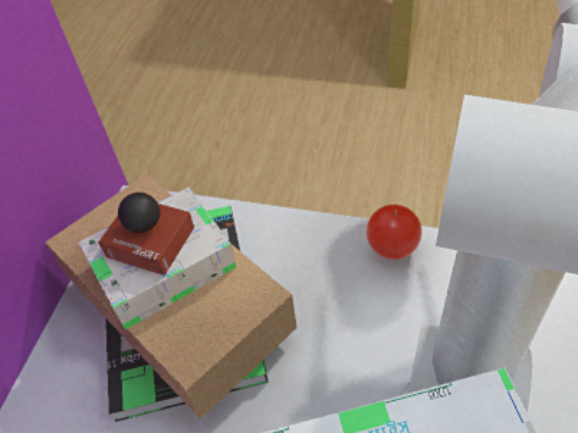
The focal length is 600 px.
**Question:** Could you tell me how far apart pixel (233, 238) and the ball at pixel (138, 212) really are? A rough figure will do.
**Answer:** 214 mm.

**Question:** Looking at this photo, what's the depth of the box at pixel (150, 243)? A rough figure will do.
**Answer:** 596 mm.

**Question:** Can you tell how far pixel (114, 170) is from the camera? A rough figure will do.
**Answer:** 850 mm.

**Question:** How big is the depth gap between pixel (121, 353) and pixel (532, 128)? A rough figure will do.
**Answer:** 391 mm.

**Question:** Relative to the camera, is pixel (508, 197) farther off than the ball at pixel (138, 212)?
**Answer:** No.

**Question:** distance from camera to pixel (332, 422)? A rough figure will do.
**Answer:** 342 mm.

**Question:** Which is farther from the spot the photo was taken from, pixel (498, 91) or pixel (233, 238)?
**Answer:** Pixel (498, 91).

